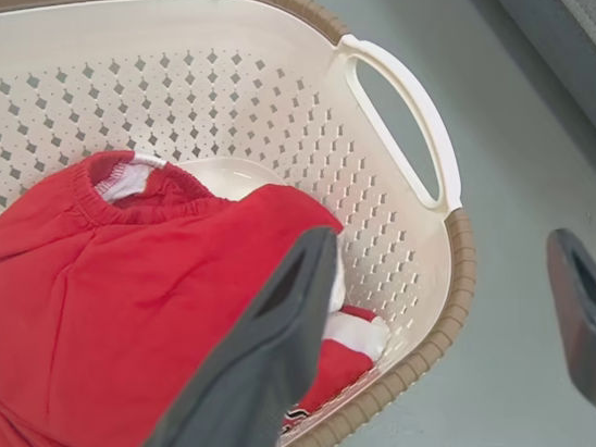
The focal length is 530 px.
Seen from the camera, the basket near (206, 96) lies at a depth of 343 millimetres.
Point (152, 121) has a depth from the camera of 348 millimetres.
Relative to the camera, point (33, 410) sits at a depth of 281 millimetres.
